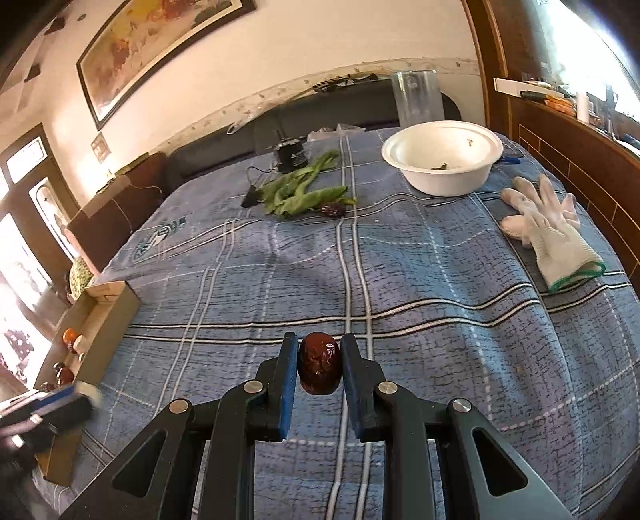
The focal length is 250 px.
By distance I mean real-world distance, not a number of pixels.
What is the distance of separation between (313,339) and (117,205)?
69.45 inches

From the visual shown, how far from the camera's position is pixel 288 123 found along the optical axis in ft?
3.574

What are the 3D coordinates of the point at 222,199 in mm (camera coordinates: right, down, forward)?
(-184, -150, 440)

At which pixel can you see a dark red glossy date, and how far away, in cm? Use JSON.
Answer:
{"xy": [319, 369], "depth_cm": 10.2}

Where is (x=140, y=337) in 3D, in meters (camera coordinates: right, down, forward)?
(-0.201, 0.070, 0.223)

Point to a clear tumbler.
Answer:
[418, 98]

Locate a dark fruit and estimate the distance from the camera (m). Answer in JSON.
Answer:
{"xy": [331, 208], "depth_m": 0.268}

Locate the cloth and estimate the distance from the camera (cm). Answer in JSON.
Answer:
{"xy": [400, 280], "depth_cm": 16.7}

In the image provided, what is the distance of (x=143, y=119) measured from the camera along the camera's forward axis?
1323mm

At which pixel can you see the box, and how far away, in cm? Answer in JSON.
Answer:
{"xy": [107, 315], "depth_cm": 21.2}

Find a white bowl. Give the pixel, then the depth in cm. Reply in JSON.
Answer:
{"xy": [442, 158], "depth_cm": 27.1}

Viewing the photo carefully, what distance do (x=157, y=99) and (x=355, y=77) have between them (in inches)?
57.33

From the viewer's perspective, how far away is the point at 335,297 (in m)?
0.189

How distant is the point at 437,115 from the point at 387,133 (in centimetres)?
16.3

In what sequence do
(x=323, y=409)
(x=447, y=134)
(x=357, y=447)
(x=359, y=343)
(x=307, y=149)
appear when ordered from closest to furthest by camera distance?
(x=357, y=447) < (x=323, y=409) < (x=359, y=343) < (x=447, y=134) < (x=307, y=149)

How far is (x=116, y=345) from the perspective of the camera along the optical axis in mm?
219

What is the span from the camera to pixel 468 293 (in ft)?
0.503

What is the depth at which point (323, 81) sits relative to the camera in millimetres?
1064

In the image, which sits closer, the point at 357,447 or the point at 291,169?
the point at 357,447

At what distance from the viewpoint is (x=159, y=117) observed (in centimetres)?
131.5

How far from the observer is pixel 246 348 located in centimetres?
17.9

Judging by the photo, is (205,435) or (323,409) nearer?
(205,435)

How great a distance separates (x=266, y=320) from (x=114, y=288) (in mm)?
264
